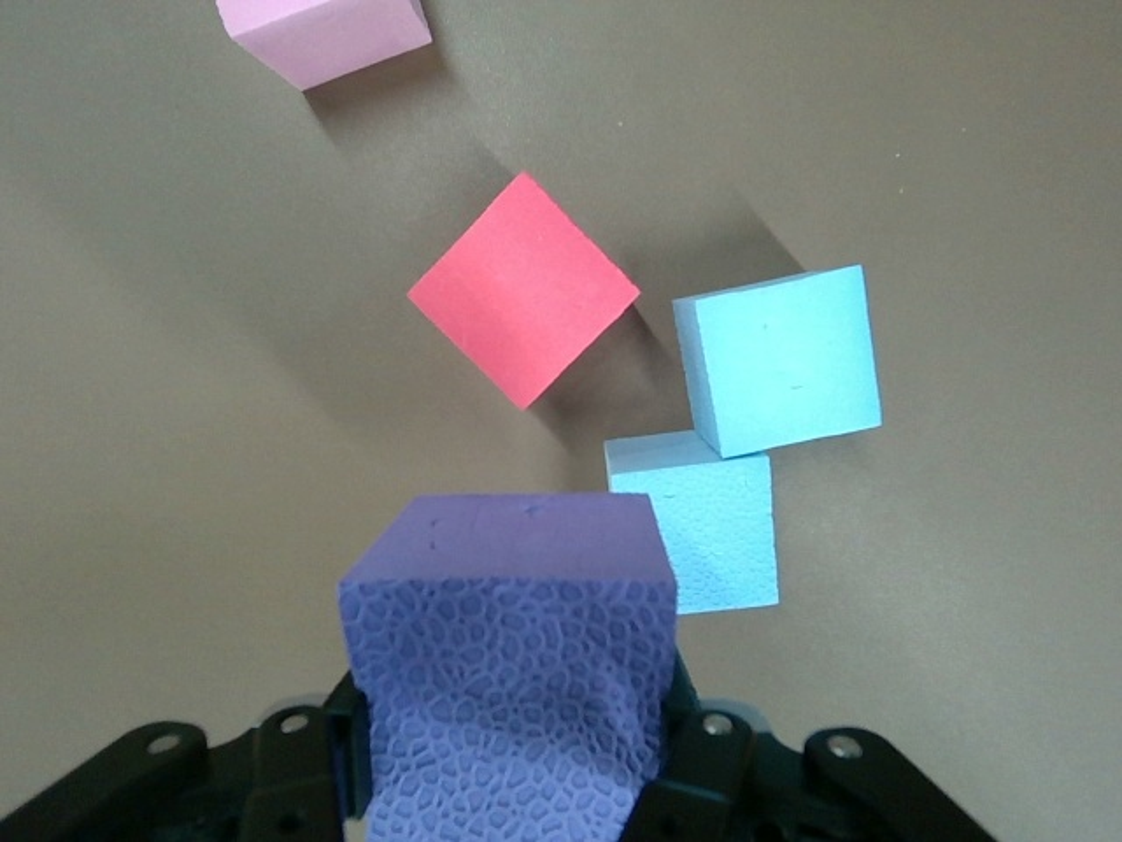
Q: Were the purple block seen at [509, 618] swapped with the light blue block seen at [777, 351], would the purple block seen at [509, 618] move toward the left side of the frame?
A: no
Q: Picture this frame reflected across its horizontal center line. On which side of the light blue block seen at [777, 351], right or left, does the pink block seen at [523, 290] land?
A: left
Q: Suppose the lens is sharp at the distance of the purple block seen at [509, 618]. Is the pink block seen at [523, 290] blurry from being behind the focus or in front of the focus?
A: behind the focus
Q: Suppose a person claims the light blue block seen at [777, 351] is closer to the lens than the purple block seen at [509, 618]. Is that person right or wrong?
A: wrong
